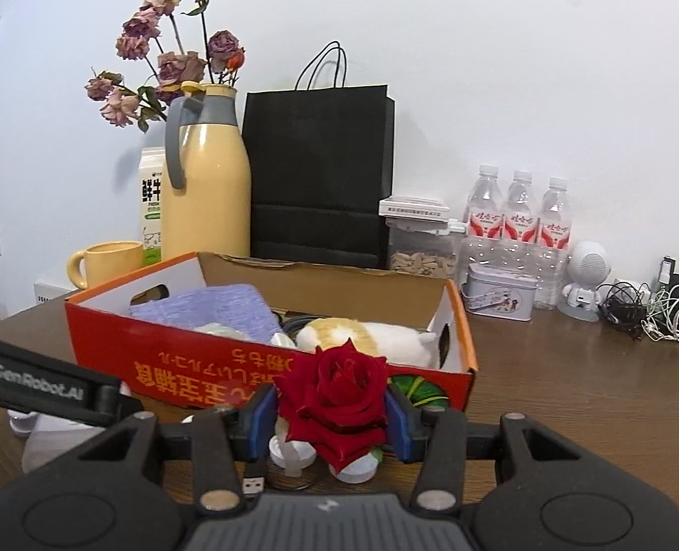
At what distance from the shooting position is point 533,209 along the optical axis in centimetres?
56.6

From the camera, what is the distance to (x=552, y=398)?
0.292 metres

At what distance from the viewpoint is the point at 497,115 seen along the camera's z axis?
0.569 m

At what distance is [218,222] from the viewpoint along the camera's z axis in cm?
48.5

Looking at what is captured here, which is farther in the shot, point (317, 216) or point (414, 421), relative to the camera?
point (317, 216)

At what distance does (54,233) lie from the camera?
0.925 metres

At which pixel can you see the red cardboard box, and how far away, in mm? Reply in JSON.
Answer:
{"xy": [210, 369], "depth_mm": 229}

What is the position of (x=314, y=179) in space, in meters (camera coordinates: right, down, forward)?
(-0.039, -0.152, 0.569)

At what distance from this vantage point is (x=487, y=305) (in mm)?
509

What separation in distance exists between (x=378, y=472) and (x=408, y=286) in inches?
9.64

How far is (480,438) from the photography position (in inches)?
3.33

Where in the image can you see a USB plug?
(255, 485)

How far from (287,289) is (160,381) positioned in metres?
0.227

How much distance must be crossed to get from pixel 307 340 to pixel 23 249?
1.379 m

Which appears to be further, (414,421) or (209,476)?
(414,421)

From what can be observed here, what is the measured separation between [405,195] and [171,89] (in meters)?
0.444

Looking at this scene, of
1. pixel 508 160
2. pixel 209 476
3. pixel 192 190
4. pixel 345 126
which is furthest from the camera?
pixel 508 160

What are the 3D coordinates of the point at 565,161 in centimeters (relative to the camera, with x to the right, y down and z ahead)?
(40.7, -21.4, 55.2)

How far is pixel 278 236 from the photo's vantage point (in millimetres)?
603
